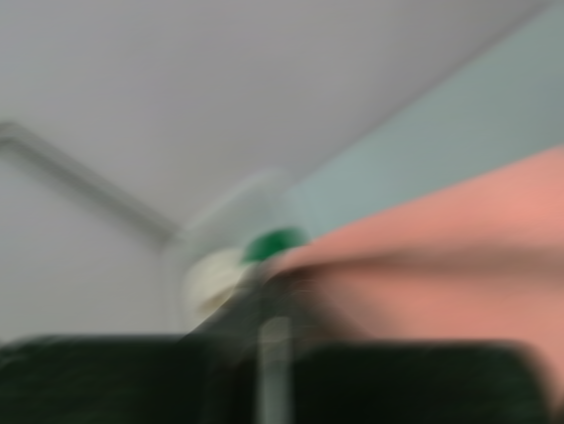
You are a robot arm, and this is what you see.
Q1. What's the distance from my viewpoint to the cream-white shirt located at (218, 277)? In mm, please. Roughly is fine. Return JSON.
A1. {"answer_mm": 650}

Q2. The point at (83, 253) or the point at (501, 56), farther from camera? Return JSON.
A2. {"answer": "point at (501, 56)"}

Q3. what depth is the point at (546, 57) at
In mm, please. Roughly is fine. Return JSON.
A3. {"answer_mm": 662}

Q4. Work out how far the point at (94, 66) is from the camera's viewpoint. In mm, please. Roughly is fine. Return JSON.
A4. {"answer_mm": 567}

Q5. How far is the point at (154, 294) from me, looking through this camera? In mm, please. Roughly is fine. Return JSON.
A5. {"answer_mm": 676}

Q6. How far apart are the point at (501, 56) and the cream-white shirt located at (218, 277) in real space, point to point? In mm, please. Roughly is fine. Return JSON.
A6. {"answer_mm": 637}

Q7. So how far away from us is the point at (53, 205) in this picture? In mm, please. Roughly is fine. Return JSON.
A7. {"answer_mm": 602}

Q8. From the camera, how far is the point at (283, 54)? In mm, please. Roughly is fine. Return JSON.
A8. {"answer_mm": 644}

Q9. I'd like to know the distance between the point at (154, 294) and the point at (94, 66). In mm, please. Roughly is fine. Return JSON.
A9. {"answer_mm": 372}

